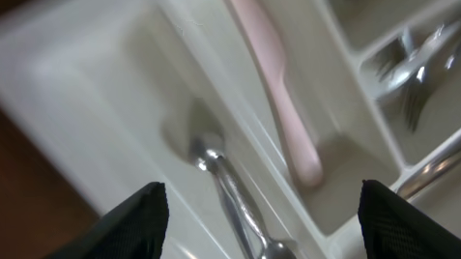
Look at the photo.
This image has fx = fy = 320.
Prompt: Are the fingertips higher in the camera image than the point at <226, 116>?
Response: no

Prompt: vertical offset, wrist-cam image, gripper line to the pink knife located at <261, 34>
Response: up 0.006 m

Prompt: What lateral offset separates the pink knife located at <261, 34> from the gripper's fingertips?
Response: left 0.003 m

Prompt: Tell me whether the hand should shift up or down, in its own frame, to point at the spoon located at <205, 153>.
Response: down

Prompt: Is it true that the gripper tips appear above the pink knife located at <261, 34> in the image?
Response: no

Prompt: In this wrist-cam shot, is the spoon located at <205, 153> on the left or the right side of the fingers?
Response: left

